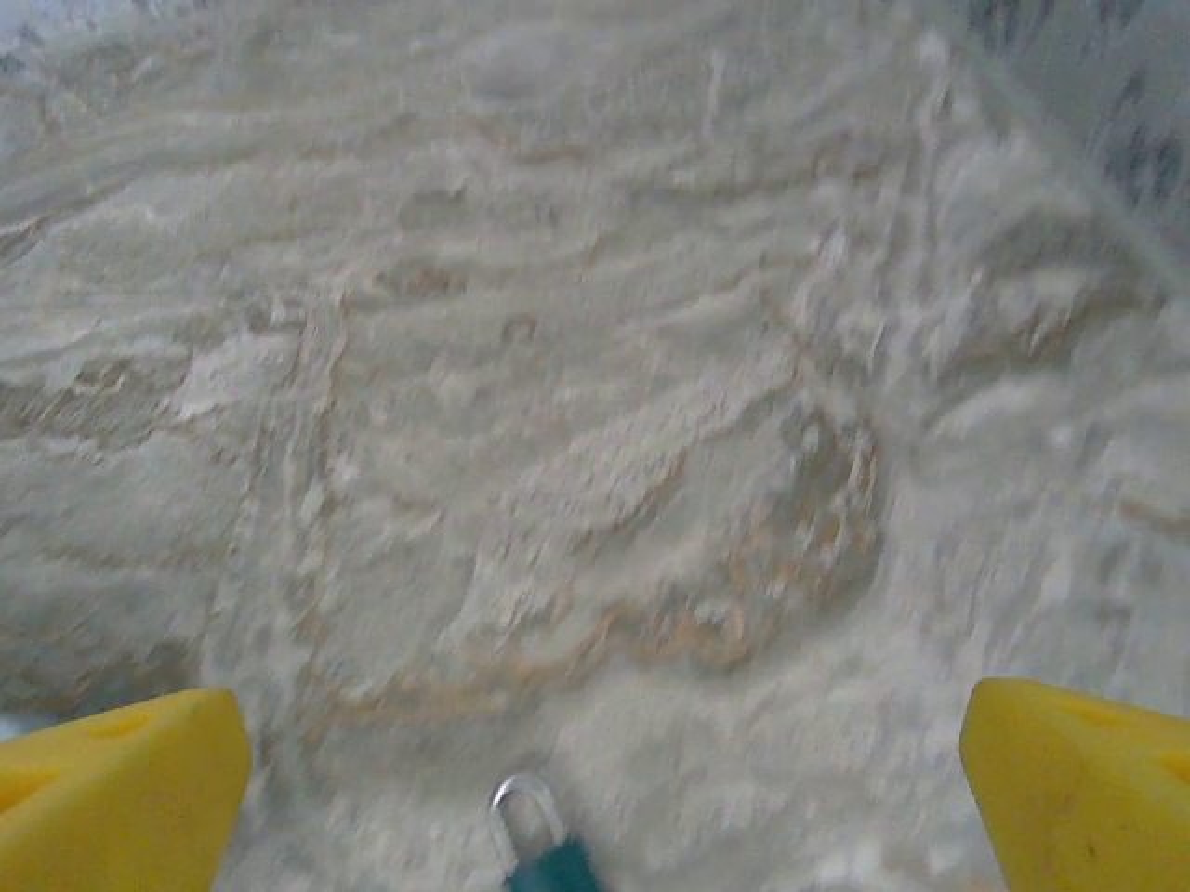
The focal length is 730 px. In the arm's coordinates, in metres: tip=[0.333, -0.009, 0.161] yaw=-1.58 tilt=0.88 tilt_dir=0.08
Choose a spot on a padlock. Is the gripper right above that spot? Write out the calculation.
Padlock: at (540, 846)
Going straight down, the gripper lands at: (656, 754)
Error right in the picture ≈ -0.037 m
Error up in the picture ≈ -0.025 m
Picture right, in the arm's axes = (cos(yaw), sin(yaw)) = (cos(-1.58), sin(-1.58)) = (-0.009, -1.000)
Picture up, in the arm's axes = (-sin(yaw), cos(yaw)) = (1.000, -0.009)
Move = error right × picture right + error up × picture up = -0.037 × (-0.009, -1.000) + (-0.025) × (1.000, -0.009) = (-0.025, 0.037) m
New position = tip + move = (0.333, -0.009) + (-0.025, 0.037) = (0.308, 0.028) m
Length of the move = √((-0.025)² + 0.037²) = 0.045 m
Lined up (within 0.02 m)? 0.045 ≥ 0.02, so no
